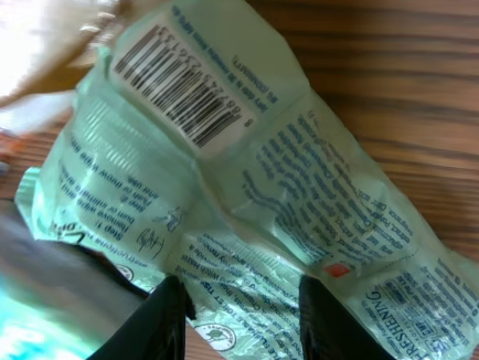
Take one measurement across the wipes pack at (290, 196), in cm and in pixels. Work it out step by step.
True span ≈ 6.5 cm
Endpoints: (202, 335), (339, 121)
Apparent span = √((339 - 202)² + (335 - 121)²) = 254 px
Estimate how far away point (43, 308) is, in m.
0.110
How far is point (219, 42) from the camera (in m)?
0.072
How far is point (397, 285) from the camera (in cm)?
8.7
